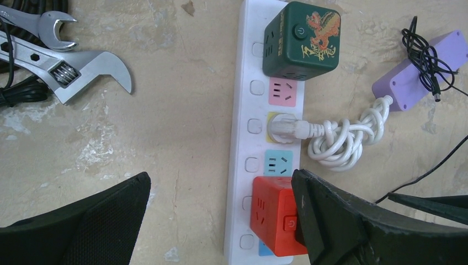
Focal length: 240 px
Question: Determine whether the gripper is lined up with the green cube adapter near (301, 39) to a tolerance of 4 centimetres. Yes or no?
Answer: no

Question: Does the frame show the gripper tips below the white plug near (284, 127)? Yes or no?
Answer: yes

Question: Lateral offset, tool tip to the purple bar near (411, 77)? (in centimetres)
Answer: right: 24.4

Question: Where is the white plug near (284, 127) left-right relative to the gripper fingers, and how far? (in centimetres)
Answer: right: 5.6

